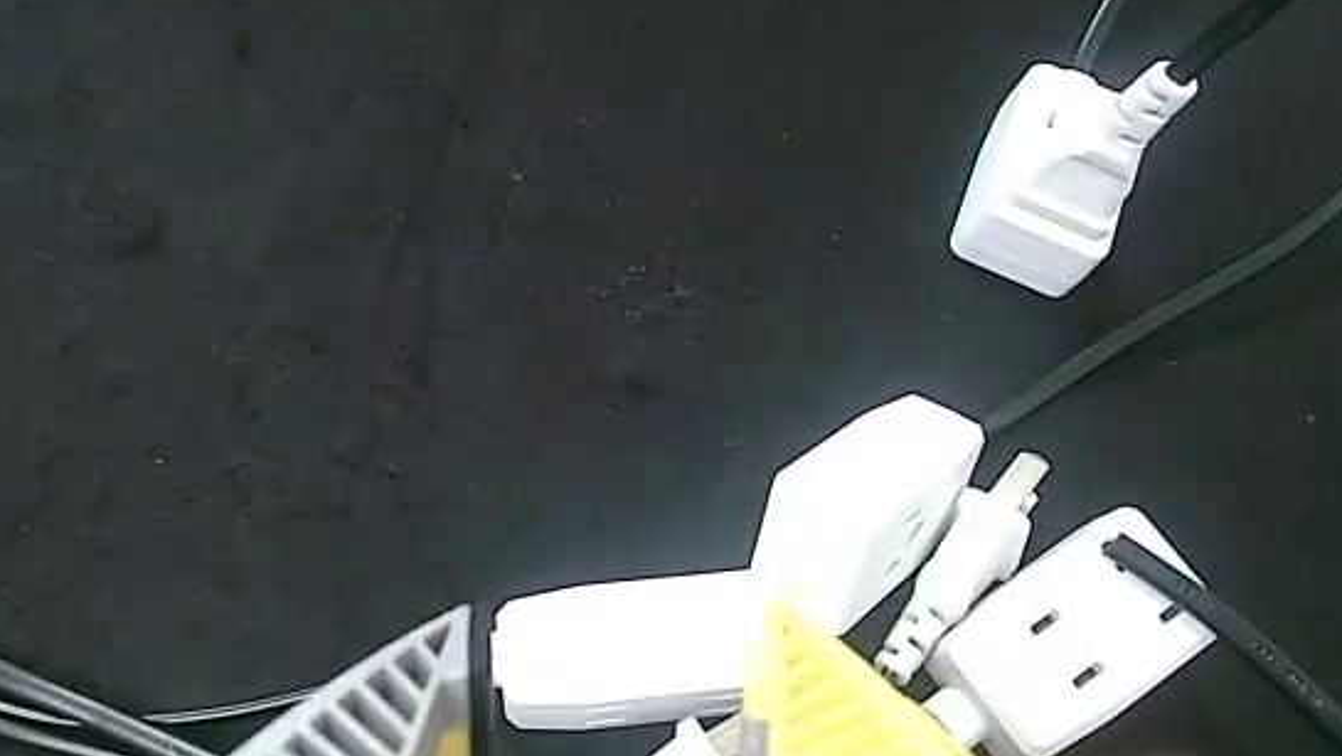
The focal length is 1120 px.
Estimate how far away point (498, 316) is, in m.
0.243
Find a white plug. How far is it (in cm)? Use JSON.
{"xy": [1055, 168], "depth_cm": 24.3}
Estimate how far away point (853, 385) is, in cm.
24.6
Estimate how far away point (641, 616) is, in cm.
19.4
